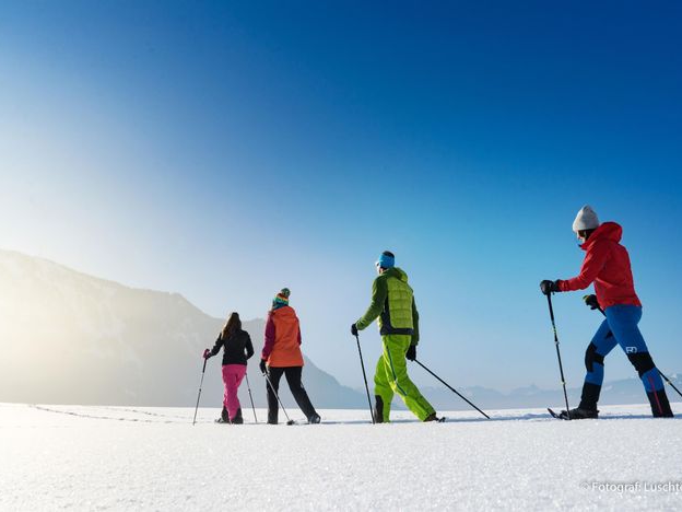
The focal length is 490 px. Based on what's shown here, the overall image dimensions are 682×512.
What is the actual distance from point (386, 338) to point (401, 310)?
408mm

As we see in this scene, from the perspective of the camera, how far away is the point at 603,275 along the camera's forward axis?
16.1 feet

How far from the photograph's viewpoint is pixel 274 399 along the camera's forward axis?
7784 millimetres

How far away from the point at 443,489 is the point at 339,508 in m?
0.42

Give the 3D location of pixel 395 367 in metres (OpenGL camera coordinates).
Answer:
(0.64, -1.31, -5.73)

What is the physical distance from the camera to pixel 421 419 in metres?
5.44

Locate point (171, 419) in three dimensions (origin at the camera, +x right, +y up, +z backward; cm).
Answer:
(-290, -280, -832)

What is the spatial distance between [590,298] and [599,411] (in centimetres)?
137

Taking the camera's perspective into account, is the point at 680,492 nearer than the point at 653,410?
Yes

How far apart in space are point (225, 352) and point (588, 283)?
6378 mm

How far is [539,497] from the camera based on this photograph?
1636 millimetres

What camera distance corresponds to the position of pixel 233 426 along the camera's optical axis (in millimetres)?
6098

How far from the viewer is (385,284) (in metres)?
6.15

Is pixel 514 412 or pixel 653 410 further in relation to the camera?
pixel 514 412

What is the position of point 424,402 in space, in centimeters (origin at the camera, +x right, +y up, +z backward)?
(94, -164, -546)

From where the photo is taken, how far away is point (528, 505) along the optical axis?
1.54 m

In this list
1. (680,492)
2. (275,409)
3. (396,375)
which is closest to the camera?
(680,492)

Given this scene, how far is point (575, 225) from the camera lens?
5262 millimetres

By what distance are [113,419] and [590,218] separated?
282 inches

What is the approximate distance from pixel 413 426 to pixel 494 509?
10.3ft

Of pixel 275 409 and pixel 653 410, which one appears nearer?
pixel 653 410

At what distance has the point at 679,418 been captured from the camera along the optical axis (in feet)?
13.6

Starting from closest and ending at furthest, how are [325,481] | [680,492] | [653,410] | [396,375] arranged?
1. [680,492]
2. [325,481]
3. [653,410]
4. [396,375]
